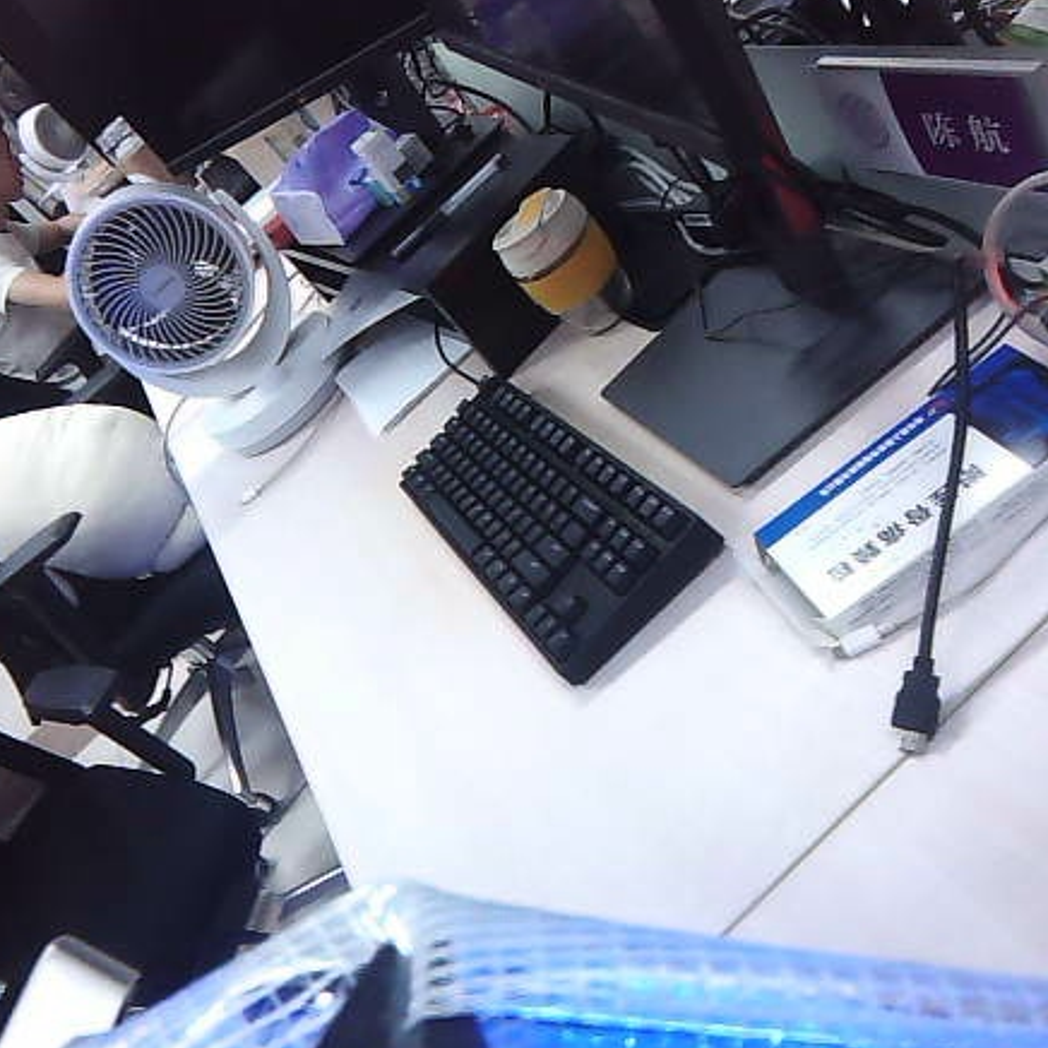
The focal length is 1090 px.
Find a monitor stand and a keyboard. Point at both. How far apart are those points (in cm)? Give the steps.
Monitor stand: pixel (734, 388), depth ≈ 80.3 cm
Keyboard: pixel (573, 539), depth ≈ 75.9 cm
Offset across the image ≈ 16.4 cm
Depth offset = 80.3 - 75.9 = 4.4 cm
Straight-line distance = sqrt(offset across the image^2 + depth offset^2) = sqrt(16.4^2 + 4.4^2) = 17.0 cm
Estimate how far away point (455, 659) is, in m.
0.808
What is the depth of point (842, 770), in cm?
55.4
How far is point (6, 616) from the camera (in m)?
1.783
